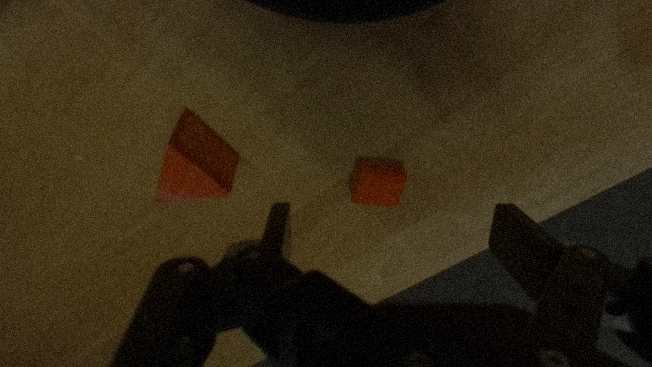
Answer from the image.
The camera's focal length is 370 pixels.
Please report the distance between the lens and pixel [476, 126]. Approx. 24.5 centimeters
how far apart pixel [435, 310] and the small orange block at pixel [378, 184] Approx. 16.2 centimeters
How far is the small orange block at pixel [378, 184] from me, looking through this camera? Approx. 25.2 centimeters
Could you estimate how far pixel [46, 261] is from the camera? Approx. 31.2 centimeters
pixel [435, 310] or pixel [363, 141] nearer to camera Pixel [435, 310]
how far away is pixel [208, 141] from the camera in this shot Approx. 22.8 centimeters
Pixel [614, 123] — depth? Approx. 24.9 centimeters
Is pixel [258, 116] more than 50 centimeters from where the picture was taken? No
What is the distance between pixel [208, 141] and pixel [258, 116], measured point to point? Approx. 3.4 centimeters
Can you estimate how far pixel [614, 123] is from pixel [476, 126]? Approx. 9.3 centimeters
